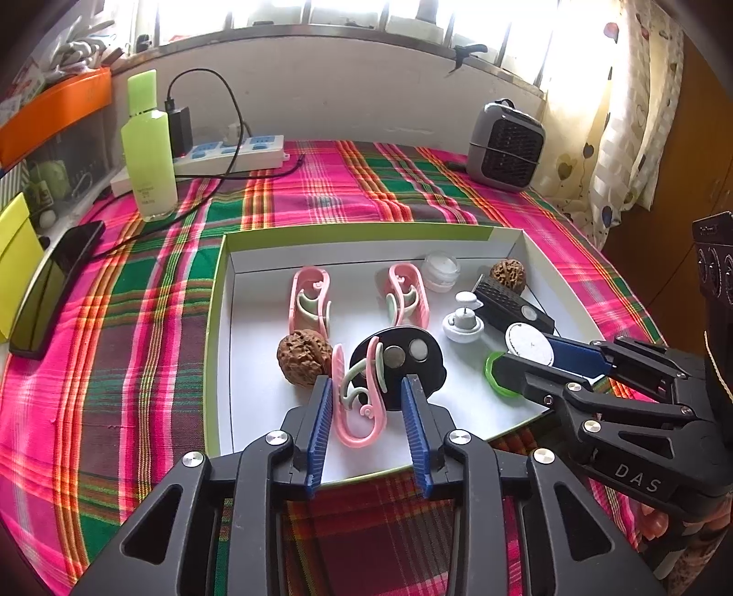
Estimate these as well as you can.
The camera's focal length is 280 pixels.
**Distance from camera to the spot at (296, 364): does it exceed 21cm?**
no

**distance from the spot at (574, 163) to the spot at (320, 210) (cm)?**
Approximately 67.2cm.

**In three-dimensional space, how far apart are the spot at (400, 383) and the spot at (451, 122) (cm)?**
The distance is about 59.5cm.

